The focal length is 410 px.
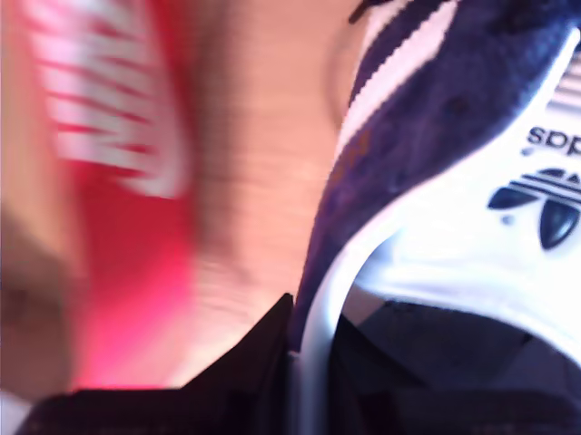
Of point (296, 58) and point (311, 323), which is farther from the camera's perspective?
point (296, 58)

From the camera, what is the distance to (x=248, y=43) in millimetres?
180

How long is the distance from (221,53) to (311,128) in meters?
0.052

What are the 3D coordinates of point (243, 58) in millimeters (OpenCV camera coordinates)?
(-23, -70, 183)

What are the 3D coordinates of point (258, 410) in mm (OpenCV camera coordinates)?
(-7, 36, 76)

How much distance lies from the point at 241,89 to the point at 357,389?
0.148m

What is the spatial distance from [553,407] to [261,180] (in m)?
0.161

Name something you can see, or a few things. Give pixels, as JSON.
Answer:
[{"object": "blue shoe", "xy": [454, 119]}]

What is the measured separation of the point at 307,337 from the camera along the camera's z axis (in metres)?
0.091

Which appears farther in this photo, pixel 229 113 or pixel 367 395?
pixel 229 113

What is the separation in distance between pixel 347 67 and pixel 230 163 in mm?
72

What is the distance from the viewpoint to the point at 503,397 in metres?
0.056

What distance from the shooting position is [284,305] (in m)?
0.118

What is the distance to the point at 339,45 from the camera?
0.168 metres

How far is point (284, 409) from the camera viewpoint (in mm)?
99

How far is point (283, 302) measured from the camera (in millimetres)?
121

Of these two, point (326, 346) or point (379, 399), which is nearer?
point (379, 399)

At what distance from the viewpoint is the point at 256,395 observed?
0.247 ft
